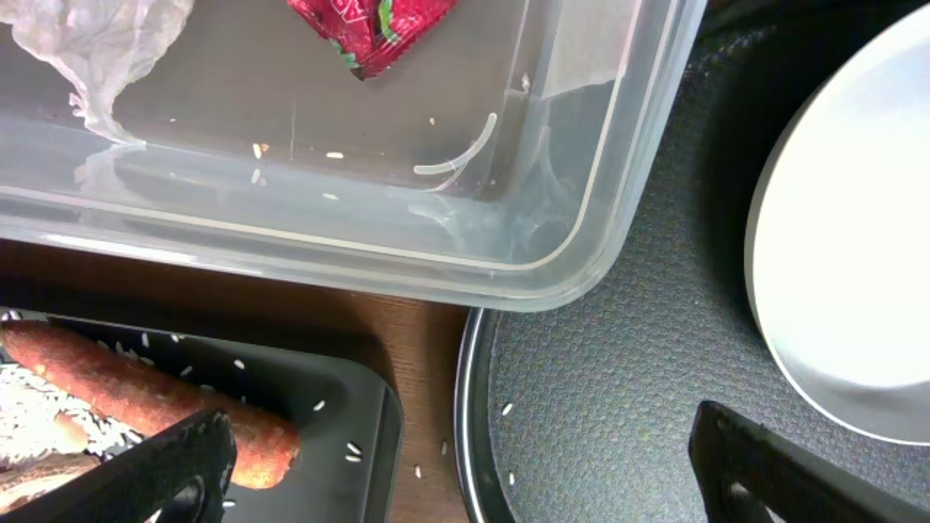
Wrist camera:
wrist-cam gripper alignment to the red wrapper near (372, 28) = left by 1.3 inches / up by 2.9 inches
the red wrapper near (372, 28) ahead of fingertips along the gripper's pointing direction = 4.5 inches
